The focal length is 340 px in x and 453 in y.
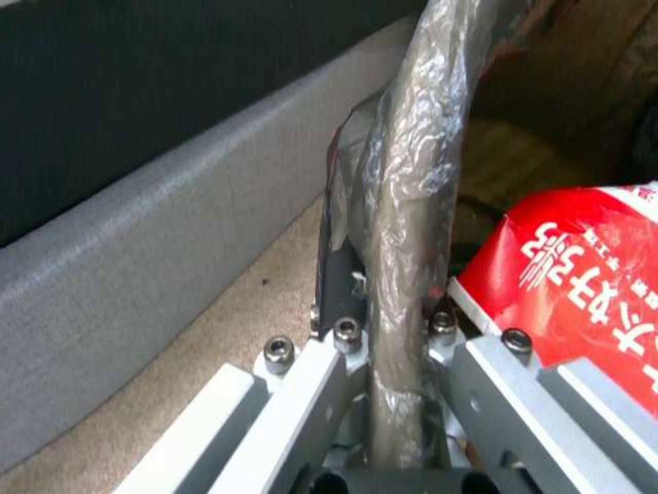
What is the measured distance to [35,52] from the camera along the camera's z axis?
242 millimetres

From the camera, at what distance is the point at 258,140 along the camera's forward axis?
404mm

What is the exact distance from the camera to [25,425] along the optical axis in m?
0.361

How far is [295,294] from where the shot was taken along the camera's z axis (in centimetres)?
46.9

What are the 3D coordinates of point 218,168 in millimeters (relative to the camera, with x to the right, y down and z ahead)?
(-125, -69, 378)

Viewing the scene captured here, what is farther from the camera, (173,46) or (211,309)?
(211,309)

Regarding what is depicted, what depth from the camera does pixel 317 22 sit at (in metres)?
0.405

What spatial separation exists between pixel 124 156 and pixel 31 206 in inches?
3.15

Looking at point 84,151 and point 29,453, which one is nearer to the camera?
point 84,151

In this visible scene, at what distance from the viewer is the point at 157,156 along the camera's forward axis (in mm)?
342

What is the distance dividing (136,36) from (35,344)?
0.792 ft

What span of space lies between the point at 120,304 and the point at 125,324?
0.027 m

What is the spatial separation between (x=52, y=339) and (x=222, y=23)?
0.291 meters

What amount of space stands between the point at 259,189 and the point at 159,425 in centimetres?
25.9

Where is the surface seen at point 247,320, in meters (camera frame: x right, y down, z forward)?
(-0.112, 0.073, 0.457)

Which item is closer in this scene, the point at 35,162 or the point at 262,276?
the point at 35,162

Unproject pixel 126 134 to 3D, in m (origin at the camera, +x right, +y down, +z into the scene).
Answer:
(-0.190, -0.081, 0.311)

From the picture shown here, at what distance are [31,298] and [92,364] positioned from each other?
10.6 centimetres

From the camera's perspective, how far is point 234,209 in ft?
1.382

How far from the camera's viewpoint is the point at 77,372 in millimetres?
369

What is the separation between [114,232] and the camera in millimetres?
322
